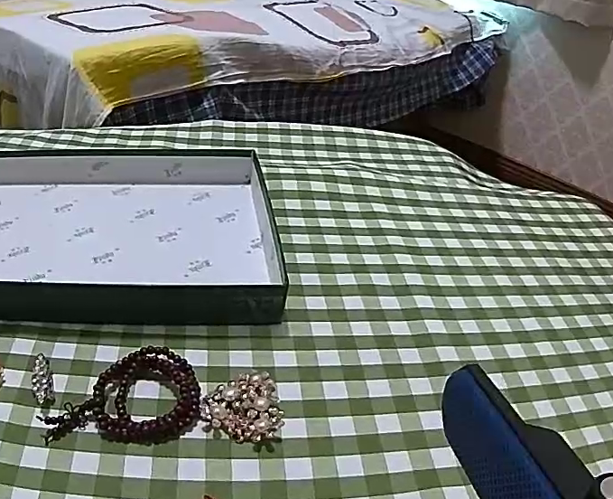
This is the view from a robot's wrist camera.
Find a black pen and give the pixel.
No black pen in this image.

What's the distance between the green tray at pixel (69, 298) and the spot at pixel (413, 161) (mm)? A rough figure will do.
Around 481 millimeters.

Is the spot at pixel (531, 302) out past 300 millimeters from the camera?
Yep.

